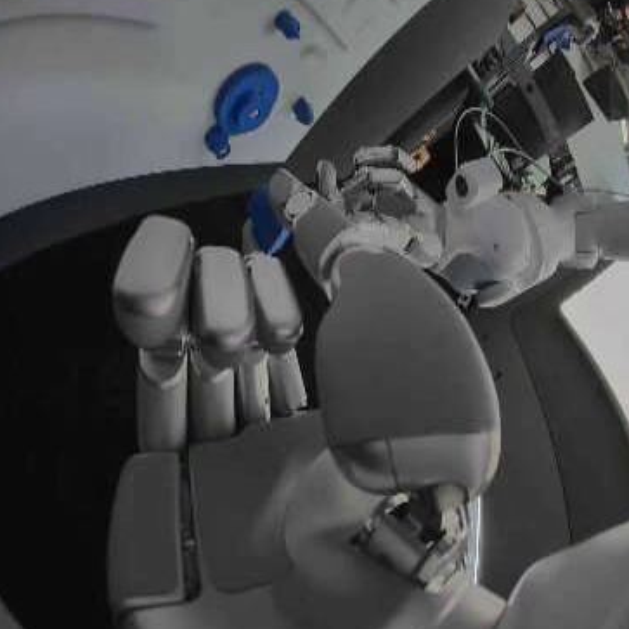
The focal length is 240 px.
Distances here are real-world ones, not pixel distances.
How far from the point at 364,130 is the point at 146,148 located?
0.442m

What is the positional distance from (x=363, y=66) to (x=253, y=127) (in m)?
0.178

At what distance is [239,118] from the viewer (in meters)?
0.155

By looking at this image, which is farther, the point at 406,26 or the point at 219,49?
the point at 406,26

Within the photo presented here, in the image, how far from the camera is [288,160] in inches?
13.52

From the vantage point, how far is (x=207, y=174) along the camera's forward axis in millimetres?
227

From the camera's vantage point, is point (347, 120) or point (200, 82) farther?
point (347, 120)

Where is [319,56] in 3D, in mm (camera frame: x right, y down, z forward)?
(7, -197, 167)

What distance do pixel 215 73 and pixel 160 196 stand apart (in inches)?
5.03

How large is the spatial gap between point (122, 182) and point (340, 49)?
23.4cm

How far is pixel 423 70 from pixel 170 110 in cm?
44.3

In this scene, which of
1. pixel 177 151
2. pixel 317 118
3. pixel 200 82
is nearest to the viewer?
pixel 200 82

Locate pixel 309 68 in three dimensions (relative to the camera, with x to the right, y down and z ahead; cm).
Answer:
(-0.4, -19.2, 17.6)

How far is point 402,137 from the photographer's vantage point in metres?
1.190

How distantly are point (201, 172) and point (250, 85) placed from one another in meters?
0.108

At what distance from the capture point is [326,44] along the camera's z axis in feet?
0.515

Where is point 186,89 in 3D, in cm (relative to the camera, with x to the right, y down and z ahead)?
(-9.1, -12.4, 11.6)

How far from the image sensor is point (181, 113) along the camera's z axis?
131 mm

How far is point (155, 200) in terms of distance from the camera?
19.6cm

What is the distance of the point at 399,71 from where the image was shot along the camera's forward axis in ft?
0.912

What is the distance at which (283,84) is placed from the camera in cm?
17.5

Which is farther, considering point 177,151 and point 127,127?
point 177,151

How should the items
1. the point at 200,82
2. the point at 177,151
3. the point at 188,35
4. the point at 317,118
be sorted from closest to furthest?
the point at 188,35, the point at 200,82, the point at 177,151, the point at 317,118
